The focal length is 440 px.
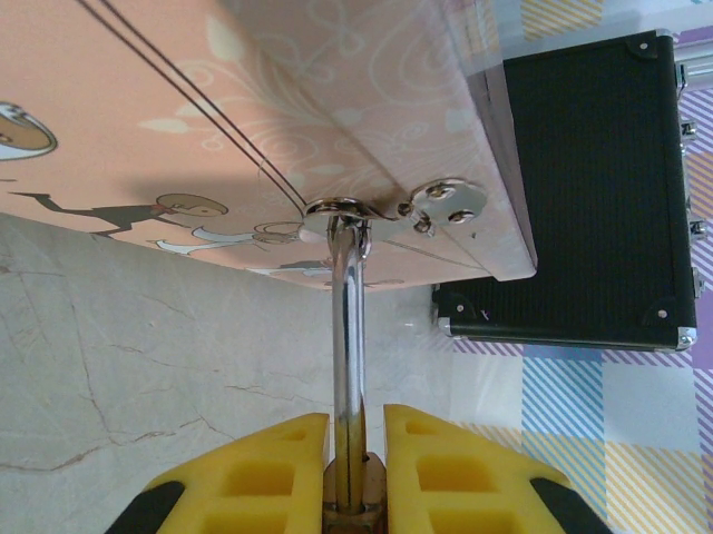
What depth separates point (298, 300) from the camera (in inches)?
8.51

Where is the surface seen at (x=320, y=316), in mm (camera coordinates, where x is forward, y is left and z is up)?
(237, 16, -26)

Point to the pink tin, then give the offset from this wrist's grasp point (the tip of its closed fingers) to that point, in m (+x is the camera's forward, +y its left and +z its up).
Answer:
(224,90), offset (-0.043, 0.015, 0.056)

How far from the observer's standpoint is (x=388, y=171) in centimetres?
6.9

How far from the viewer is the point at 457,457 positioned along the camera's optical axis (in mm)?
71

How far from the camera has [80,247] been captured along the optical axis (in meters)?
0.118

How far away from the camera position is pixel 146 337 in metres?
0.137

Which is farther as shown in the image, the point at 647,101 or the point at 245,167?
the point at 647,101

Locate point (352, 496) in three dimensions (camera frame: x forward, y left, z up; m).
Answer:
(0.072, 0.000, -0.038)

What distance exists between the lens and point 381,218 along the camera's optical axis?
0.087 meters

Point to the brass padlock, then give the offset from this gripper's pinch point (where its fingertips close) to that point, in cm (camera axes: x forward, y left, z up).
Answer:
[377,481], offset (-1.8, -0.4, -0.1)

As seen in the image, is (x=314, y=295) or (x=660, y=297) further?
(x=660, y=297)

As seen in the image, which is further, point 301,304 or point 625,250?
point 625,250

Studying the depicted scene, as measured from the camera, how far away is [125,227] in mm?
98

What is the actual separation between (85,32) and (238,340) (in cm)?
14.6

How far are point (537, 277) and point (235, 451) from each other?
1.216 ft

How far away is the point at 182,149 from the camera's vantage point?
64 millimetres

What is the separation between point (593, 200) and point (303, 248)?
0.358 metres

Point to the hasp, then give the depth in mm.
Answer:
(446,203), 78 mm

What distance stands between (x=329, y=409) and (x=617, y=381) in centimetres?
41.4
